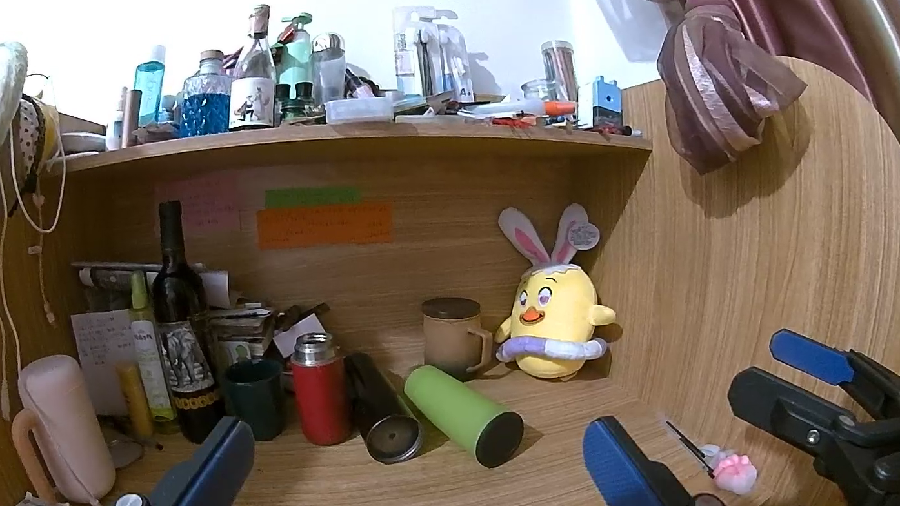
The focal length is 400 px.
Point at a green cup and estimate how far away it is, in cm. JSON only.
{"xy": [475, 421], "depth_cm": 39.4}
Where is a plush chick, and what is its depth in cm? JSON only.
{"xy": [557, 305], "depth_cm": 55.5}
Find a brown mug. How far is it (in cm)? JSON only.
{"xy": [457, 346], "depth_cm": 58.5}
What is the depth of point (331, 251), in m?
0.602
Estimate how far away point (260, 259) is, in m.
0.579
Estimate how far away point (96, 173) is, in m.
0.333
